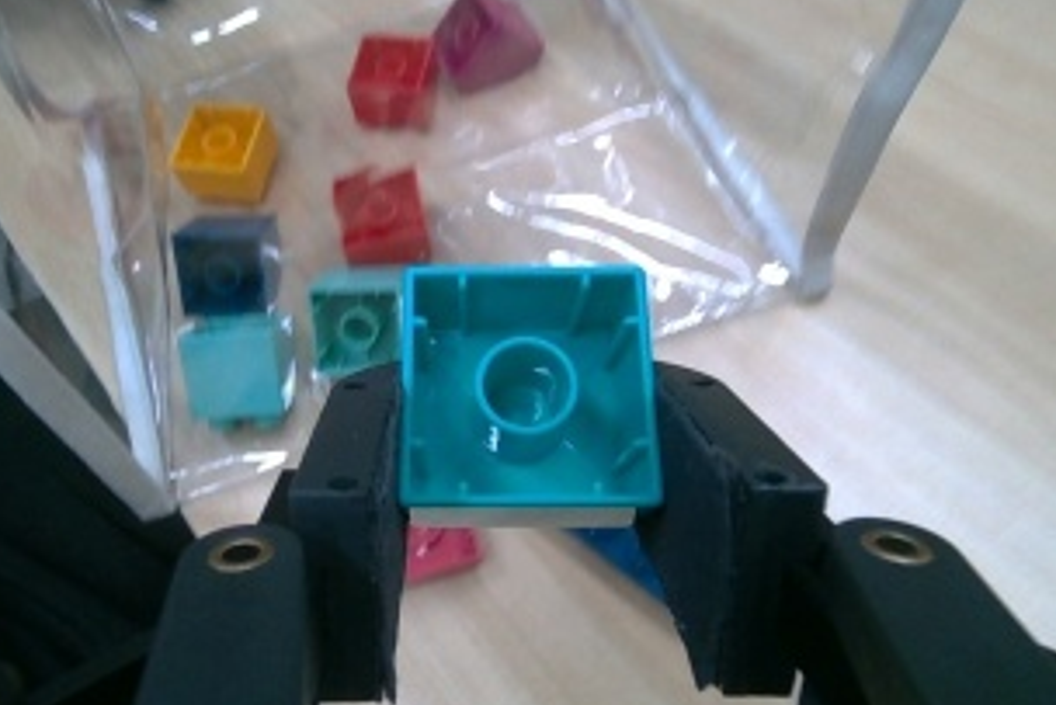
Query: With focus locked on the red toy brick at pixel (380,203), does the teal toy brick at pixel (505,310) sit behind the focus or in front of the focus?
Result: in front of the focus
Query: If y grows downward from the top of the photo, does the teal toy brick at pixel (505,310) have a smaller y than the red toy brick at pixel (380,203)?
Result: no
Query: If the teal toy brick at pixel (505,310) and the red toy brick at pixel (380,203) were towed in a line straight toward the camera, would the teal toy brick at pixel (505,310) be in front?
Result: yes
Query: If this image were a map with north pointing up, which of the red toy brick at pixel (380,203) or the teal toy brick at pixel (505,310) would lie further north?
Result: the red toy brick
